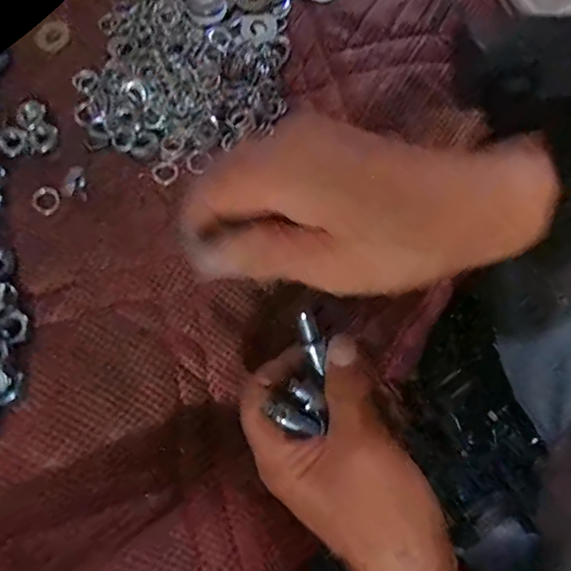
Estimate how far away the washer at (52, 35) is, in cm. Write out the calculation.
Opposite edges: (40, 49), (66, 23)
True size ≈ 2.3 cm
Size in the image = √((66 − 40)² + (49 − 23)²) = 37 px
Focal length ≈ 520 px
Depth = focal length × true size ÷ size in the image = 520 × 2.3 ÷ 37 = 32.3 cm
